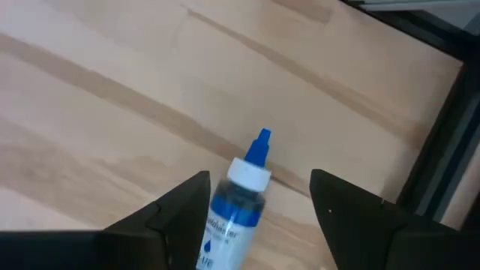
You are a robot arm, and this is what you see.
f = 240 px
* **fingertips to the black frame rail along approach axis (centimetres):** 6
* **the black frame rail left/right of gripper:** right
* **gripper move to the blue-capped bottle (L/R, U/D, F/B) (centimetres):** 2 left, then 4 down, then 3 forward
